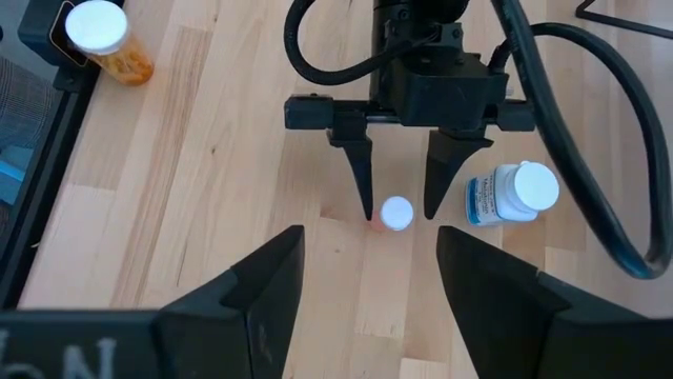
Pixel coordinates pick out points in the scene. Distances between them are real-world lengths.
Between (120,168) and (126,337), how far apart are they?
0.334 m

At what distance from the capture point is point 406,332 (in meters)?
0.312

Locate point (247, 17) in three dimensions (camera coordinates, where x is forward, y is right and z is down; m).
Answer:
(0.365, -0.094, -0.182)

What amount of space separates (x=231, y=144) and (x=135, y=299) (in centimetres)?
16.2

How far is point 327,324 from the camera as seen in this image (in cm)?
30.5

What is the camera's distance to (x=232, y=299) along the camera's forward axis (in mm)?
63

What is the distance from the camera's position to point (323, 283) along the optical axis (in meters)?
0.313

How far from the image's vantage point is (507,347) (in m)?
0.070

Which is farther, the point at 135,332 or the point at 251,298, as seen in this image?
the point at 251,298

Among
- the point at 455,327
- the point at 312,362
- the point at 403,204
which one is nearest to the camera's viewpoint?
the point at 403,204

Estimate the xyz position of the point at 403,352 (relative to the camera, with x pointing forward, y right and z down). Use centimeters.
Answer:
(30.7, 6.2, 15.2)

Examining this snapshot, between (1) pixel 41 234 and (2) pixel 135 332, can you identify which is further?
(1) pixel 41 234

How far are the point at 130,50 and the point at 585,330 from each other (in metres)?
0.350

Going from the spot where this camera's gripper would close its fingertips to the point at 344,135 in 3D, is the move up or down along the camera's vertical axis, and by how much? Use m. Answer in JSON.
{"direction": "up", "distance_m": 0.053}

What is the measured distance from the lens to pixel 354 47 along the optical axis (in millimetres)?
373

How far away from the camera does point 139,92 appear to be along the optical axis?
333 mm

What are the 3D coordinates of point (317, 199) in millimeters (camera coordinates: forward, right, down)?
(330, -17, 14)

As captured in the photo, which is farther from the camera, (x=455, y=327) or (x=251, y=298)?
(x=455, y=327)

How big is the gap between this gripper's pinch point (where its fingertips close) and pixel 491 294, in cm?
4.2

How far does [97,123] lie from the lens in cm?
32.2

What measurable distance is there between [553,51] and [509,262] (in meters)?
0.435

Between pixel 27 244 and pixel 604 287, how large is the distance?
1.806ft

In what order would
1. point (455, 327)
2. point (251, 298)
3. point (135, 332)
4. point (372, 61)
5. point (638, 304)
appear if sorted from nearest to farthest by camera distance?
point (135, 332), point (251, 298), point (372, 61), point (455, 327), point (638, 304)

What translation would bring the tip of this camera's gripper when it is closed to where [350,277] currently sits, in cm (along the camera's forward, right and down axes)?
(20.8, 0.4, 6.8)

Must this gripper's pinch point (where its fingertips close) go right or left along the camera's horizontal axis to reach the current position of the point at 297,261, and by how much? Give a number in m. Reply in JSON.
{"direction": "left", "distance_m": 0.021}

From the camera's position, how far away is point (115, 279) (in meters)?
0.293

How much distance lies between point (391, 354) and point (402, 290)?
57 mm
